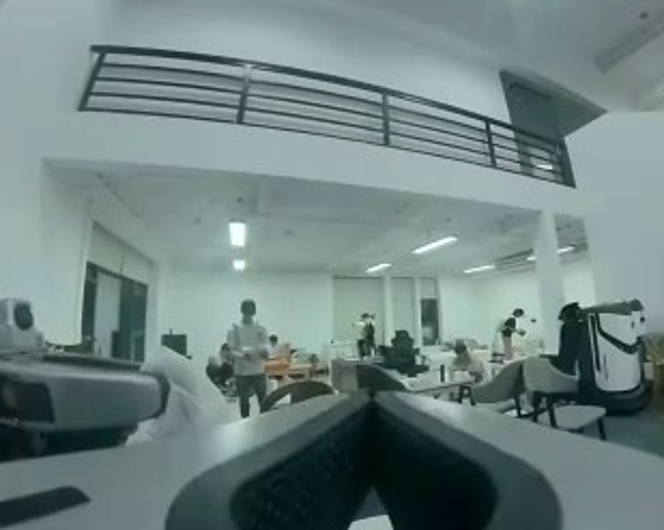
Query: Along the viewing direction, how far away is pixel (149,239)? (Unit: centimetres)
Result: 646.1 centimetres
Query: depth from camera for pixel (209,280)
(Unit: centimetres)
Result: 826.3 centimetres
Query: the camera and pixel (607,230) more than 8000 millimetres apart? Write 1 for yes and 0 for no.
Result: 0
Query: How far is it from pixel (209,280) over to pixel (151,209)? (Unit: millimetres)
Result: 3505 millimetres
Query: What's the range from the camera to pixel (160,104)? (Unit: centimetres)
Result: 347.0 centimetres
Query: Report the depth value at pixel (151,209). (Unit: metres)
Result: 5.005 metres
